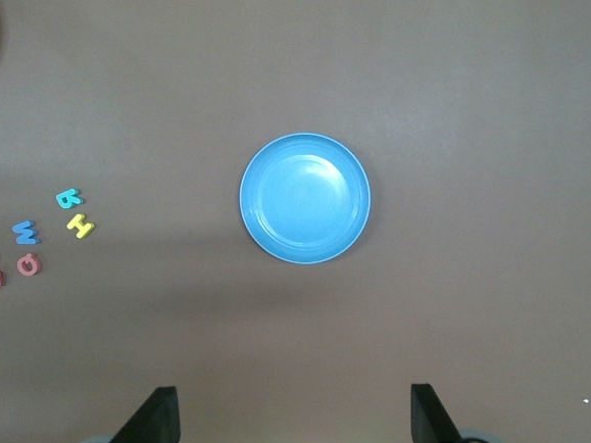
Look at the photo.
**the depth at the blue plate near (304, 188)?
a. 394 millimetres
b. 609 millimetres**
b.

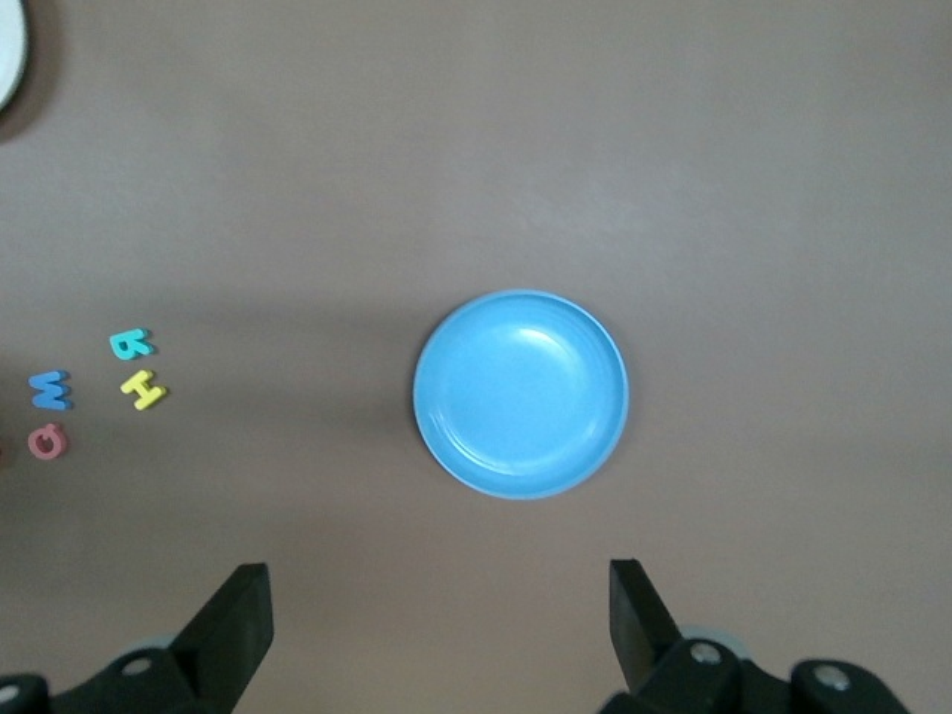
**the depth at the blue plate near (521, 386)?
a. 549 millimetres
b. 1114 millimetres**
a.

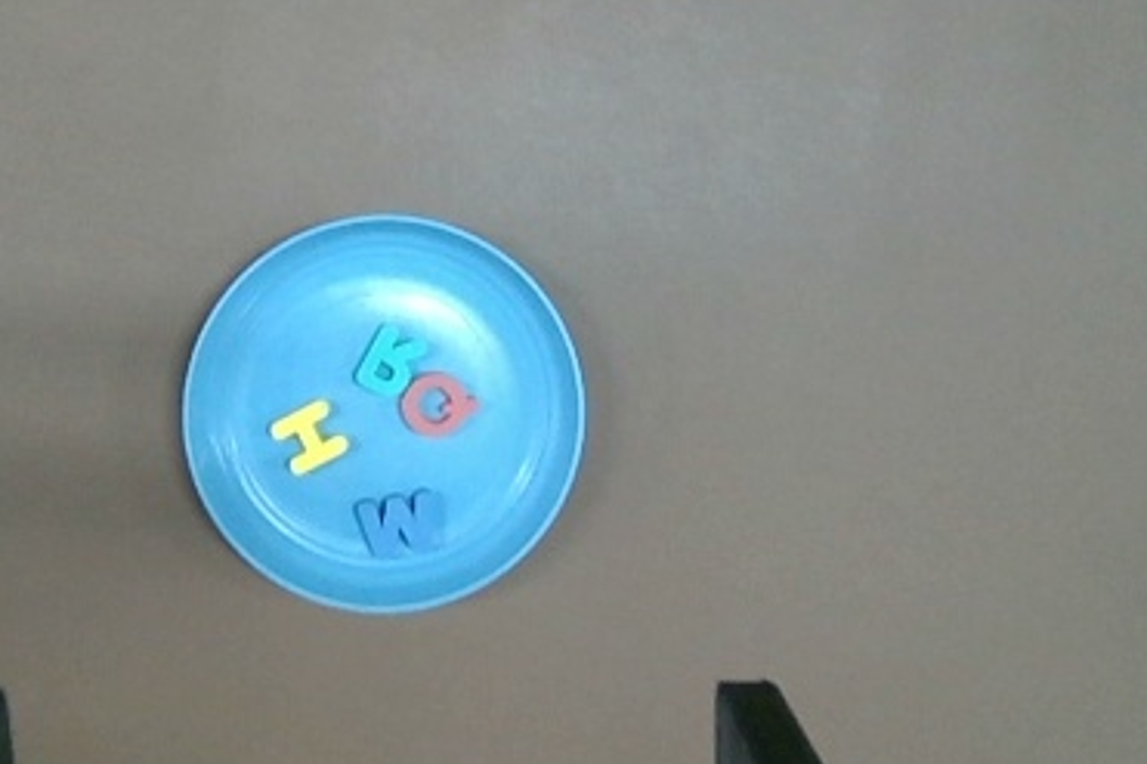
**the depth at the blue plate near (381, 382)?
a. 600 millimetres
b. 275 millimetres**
a.

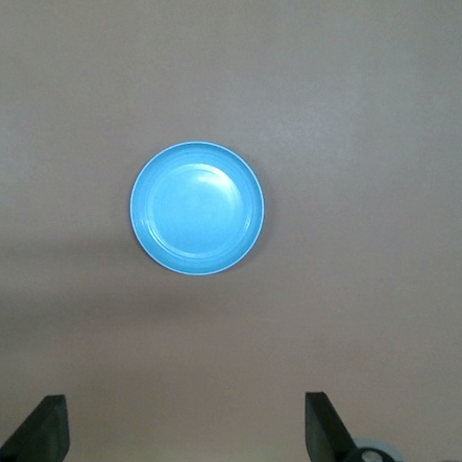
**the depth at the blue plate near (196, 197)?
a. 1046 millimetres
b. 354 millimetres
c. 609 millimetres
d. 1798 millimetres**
c.

